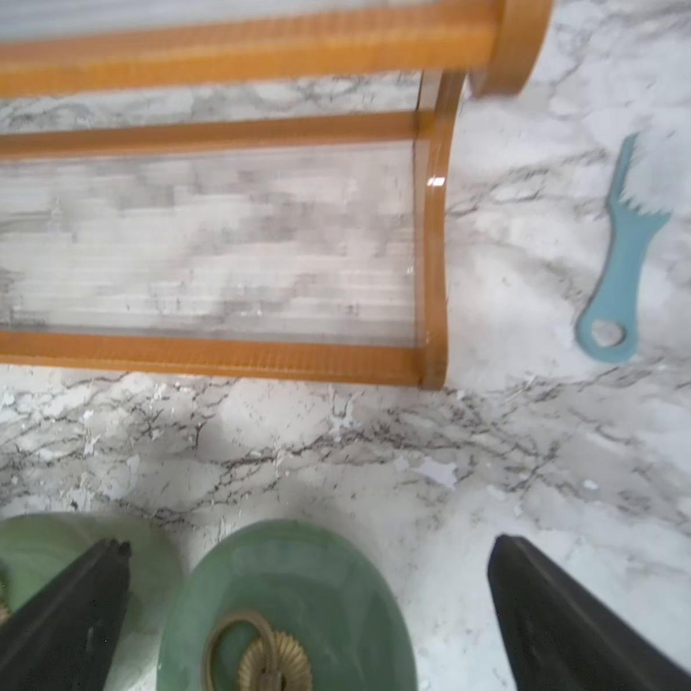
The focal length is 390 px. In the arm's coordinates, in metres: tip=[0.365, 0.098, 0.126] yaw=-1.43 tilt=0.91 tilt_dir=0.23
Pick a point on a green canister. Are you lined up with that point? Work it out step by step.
Green canister: pixel (285, 604)
Going straight down, the gripper lands at: (326, 561)
Error right in the picture ≈ -0.012 m
Error up in the picture ≈ -0.010 m
Picture right, in the arm's axes = (cos(yaw), sin(yaw)) = (cos(-1.43), sin(-1.43)) = (0.140, -0.990)
Picture up, in the arm's axes = (-sin(yaw), cos(yaw)) = (0.990, 0.140)
Move = error right × picture right + error up × picture up = -0.012 × (0.140, -0.990) + (-0.010) × (0.990, 0.140) = (-0.012, 0.010) m
Goal = tip + move = (0.365, 0.098) + (-0.012, 0.010) = (0.353, 0.108) m
Distance to move = √((-0.012)² + 0.010²) = 0.016 m
Lined up (within 0.02 m)? 0.016 < 0.02, so yes
